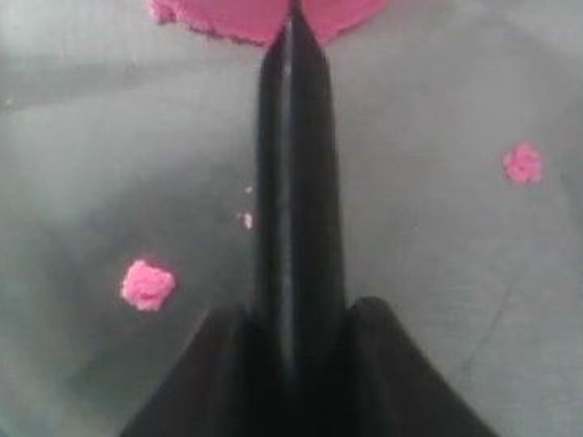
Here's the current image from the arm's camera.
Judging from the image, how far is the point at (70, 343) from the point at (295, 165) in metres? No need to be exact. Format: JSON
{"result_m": 0.07}

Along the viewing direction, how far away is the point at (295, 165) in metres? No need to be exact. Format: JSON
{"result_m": 0.11}

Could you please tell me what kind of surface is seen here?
A smooth, grey surface

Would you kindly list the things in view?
Dark pointed object, pink crumbly pieces, larger pink mass, grey surface

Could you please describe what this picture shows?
A dark, pointed object extends over a smooth grey surface with small pink crumbly bits on it and a larger pink mass at the top edge.

